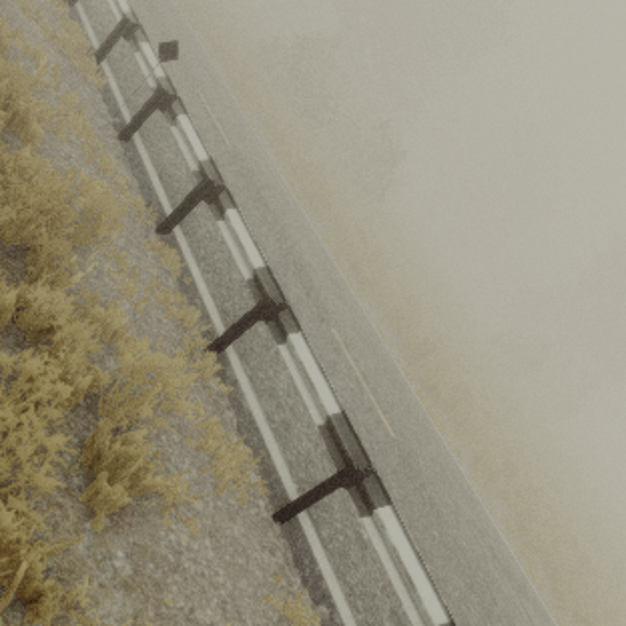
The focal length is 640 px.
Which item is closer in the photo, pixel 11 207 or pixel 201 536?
pixel 201 536

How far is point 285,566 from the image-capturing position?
205 inches

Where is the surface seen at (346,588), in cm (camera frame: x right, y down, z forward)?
(29, 245, 549)

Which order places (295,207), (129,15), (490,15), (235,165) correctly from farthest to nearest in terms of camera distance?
(490,15), (295,207), (235,165), (129,15)

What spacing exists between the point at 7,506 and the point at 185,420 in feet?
8.53

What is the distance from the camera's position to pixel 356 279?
18.2 meters

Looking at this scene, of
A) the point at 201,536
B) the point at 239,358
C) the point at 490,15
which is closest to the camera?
the point at 201,536

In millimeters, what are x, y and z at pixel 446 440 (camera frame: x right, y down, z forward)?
(2768, 2812, 14152)

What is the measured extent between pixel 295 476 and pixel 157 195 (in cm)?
431

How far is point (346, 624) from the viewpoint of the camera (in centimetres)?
511

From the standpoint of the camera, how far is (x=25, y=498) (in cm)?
336

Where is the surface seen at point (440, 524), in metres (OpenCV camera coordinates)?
(1.67, 2.87, 8.65)

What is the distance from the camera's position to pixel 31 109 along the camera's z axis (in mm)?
6520

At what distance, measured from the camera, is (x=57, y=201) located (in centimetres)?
519

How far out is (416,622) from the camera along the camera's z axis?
4866 millimetres

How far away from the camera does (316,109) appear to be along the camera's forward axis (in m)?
34.3

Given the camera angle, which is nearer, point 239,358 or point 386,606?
point 386,606

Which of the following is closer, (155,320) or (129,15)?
(155,320)

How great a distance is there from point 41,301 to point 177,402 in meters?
1.18

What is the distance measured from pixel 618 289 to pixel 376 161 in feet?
68.5
